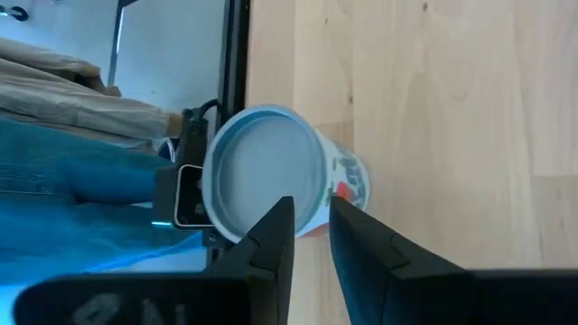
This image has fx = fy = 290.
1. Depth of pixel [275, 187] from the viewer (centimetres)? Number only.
13.8
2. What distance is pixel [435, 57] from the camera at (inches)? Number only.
7.3
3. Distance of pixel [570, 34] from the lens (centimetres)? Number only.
15.4
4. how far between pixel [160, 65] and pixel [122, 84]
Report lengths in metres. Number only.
0.343
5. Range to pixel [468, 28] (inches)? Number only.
7.0
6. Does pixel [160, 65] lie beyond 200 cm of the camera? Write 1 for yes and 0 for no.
0
